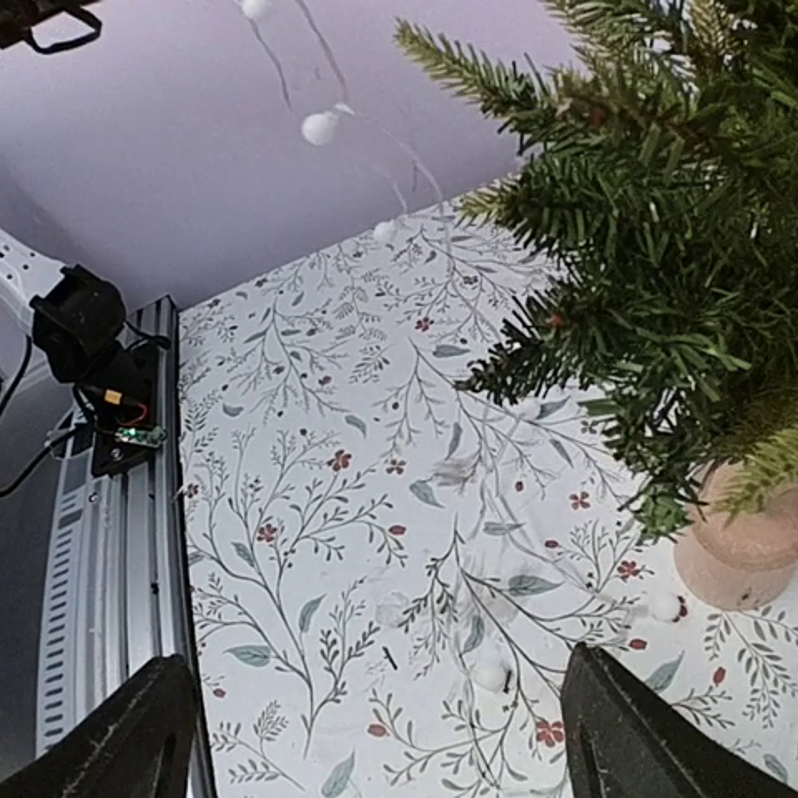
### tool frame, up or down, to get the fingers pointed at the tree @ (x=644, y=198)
up

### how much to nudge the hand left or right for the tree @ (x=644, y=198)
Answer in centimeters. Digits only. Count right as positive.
+6.9

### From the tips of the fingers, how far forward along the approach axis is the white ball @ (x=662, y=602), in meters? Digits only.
0.134

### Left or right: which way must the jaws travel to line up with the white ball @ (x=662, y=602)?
right

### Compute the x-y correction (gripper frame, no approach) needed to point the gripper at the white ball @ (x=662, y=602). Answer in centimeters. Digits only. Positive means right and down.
+16.3, +13.2

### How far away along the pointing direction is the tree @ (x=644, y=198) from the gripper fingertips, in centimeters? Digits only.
7.2

